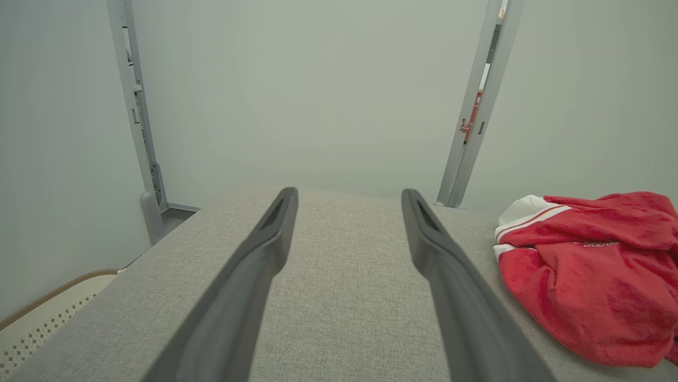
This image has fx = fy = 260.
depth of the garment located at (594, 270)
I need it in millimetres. 234 millimetres.
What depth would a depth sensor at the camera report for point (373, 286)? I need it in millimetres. 294 millimetres.
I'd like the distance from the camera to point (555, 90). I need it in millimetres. 640 millimetres.
